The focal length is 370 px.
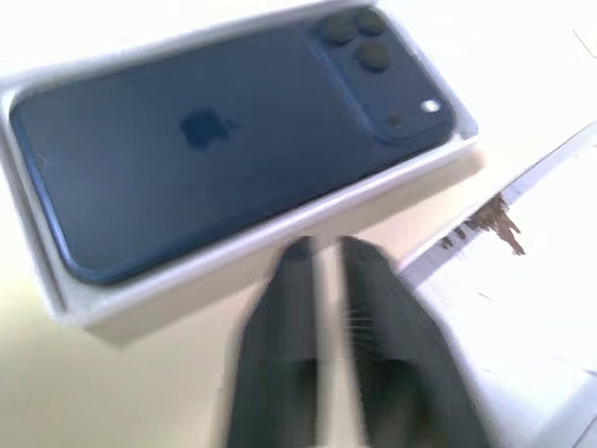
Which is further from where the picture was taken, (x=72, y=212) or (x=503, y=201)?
(x=503, y=201)

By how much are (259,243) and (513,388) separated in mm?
112

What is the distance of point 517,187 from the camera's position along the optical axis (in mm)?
176

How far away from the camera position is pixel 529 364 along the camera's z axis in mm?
144

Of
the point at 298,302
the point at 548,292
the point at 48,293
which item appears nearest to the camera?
the point at 298,302

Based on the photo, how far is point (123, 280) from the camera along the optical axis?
0.378ft

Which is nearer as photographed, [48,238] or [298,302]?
[298,302]

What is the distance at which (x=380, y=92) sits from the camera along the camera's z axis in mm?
158

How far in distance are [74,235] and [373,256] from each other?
90mm

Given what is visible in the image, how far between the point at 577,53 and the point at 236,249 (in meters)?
0.252

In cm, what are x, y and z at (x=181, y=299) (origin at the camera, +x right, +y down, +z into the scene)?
(-3.8, 2.5, 12.4)

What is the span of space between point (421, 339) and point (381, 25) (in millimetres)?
157

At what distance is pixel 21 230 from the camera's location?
4.68 inches

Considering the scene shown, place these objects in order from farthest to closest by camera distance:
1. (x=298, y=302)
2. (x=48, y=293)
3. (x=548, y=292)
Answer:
(x=548, y=292)
(x=48, y=293)
(x=298, y=302)

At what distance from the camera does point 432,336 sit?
6.4 cm

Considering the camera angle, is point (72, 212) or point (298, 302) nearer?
point (298, 302)

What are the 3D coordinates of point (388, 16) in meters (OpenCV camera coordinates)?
(0.048, -0.106, 0.186)

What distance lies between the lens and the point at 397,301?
0.069 metres

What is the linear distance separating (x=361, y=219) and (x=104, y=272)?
9.5 centimetres

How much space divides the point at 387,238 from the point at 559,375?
0.086 m

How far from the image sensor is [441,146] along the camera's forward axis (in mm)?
168

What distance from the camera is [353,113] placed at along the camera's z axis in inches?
5.96

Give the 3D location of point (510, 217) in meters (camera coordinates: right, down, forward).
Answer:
(0.100, -0.003, 0.169)
